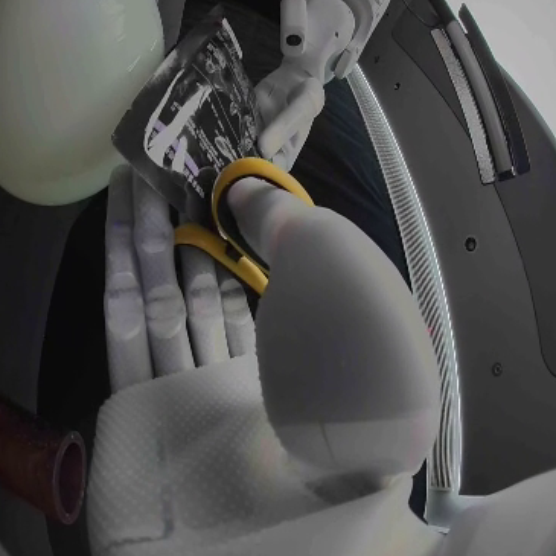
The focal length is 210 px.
(1) Less than 10 ft from the camera: is that where the point at <358, 137> is? Write 1 for yes and 0 for no.
Solution: 1
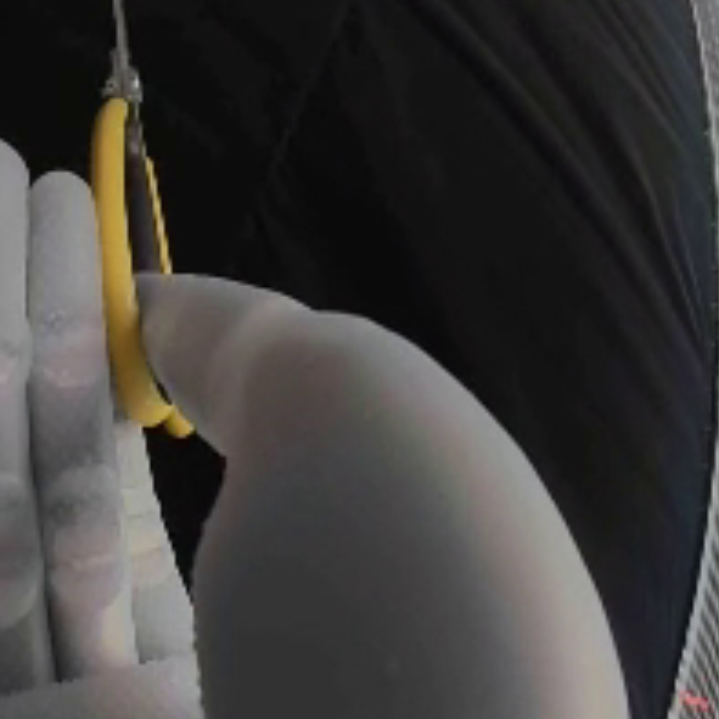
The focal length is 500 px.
(2) Less than 1 ft from the camera: is that where the point at <308, 45> is? Write 1 for yes and 0 for no.
Solution: 0
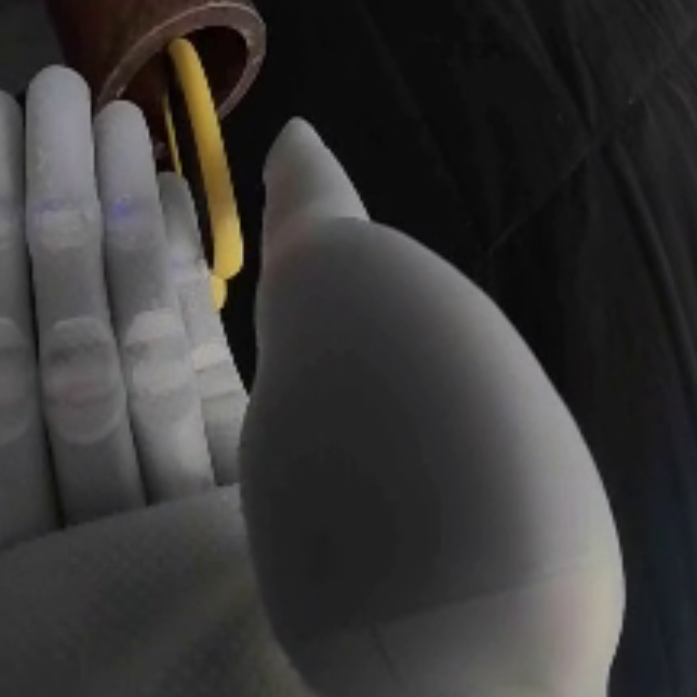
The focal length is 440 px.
(3) Less than 1 ft from the camera: is that where the point at <491, 273> is? Write 1 for yes and 0 for no.
Solution: 0
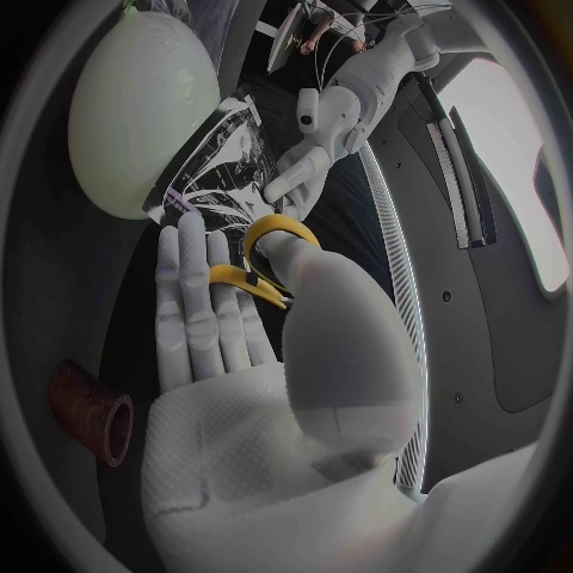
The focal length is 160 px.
(4) Less than 2.4 ft from the camera: is that where the point at <384, 127> is? Write 1 for yes and 0 for no.
Solution: 0
